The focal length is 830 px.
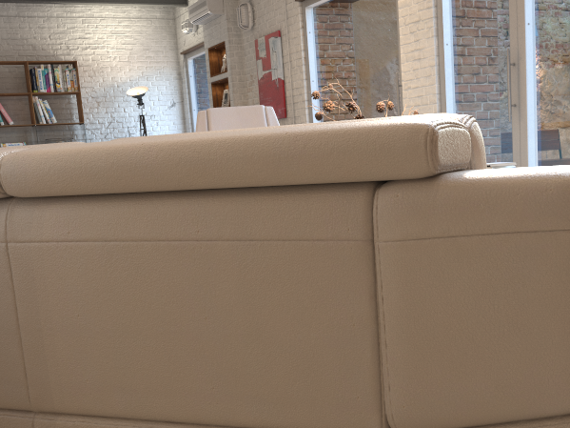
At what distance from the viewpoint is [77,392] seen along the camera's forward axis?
1.70 meters

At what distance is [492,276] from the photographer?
50.1 inches

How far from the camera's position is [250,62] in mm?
10537

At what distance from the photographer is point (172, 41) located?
13.2 meters

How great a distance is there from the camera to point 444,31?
6742 millimetres

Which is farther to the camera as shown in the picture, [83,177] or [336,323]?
[83,177]

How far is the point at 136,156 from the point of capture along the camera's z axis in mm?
1560

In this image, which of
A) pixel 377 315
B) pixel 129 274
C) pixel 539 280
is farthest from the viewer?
pixel 129 274

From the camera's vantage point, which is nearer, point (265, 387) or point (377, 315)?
point (377, 315)

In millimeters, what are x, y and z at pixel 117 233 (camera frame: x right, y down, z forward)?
(-315, 39, 1610)

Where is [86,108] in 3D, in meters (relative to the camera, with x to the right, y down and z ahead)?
(-2.90, -1.52, 12.76)

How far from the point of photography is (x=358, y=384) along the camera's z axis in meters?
1.41

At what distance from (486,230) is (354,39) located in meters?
7.19

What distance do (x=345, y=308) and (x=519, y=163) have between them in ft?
16.0

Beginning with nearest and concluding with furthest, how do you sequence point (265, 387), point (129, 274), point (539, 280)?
point (539, 280) → point (265, 387) → point (129, 274)

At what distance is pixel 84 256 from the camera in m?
1.65

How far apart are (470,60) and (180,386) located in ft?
17.8

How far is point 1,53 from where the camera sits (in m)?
12.3

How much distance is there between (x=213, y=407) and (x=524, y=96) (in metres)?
4.84

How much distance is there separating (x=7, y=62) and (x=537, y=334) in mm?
11724

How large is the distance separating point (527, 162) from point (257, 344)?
4.78 m

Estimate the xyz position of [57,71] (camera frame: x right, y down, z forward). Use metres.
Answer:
(-3.16, -1.94, 12.25)

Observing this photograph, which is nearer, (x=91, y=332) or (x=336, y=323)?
(x=336, y=323)
